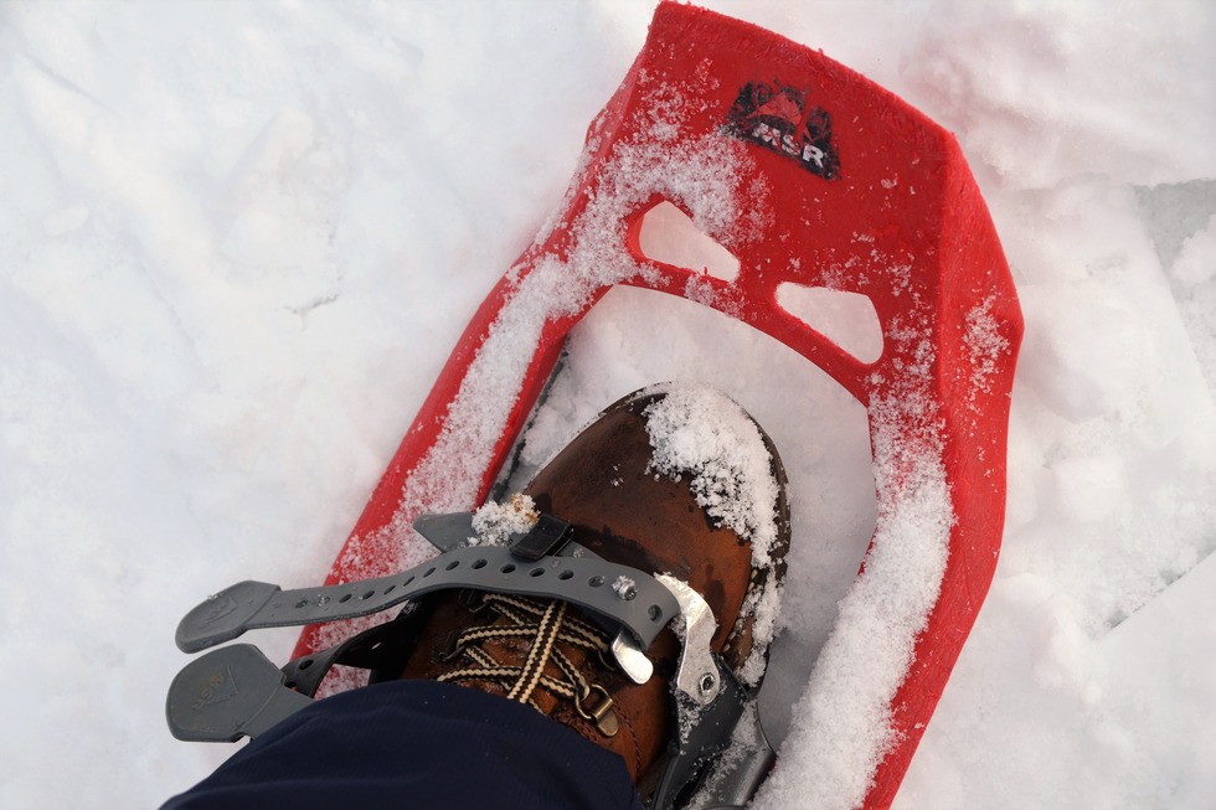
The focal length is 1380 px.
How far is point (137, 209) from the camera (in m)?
0.658
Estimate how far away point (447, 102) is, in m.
0.648
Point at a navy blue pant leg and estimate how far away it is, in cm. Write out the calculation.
Location: (415, 756)
Endpoints: (161, 808), (616, 756)
Span in the image = √((616 − 161)² + (808 − 756)²) = 458 px
Real span ≈ 14.4 cm
Distance = focal length × real span / span in the image = 1380 × 14.4 / 458 = 43.4 cm
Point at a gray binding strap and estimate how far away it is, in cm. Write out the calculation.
Location: (437, 576)
Endpoints: (184, 617), (664, 587)
Span in the image = √((664 − 184)² + (617 − 587)²) = 481 px
Real span ≈ 17.8 cm
Distance = focal length × real span / span in the image = 1380 × 17.8 / 481 = 51.1 cm
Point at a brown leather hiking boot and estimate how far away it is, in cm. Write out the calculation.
Location: (644, 524)
Endpoints: (518, 698), (756, 427)
Span in the image = √((756 − 518)² + (698 − 427)²) = 361 px
Real span ≈ 14.4 cm
Distance = focal length × real span / span in the image = 1380 × 14.4 / 361 = 55.0 cm
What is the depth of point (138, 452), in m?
0.645
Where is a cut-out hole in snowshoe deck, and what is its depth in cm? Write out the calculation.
Location: (684, 243)
Endpoints: (642, 220), (737, 274)
Span in the image = √((737 − 642)² + (274 − 220)²) = 109 px
Real span ≈ 4.8 cm
Distance = focal length × real span / span in the image = 1380 × 4.8 / 109 = 60.8 cm
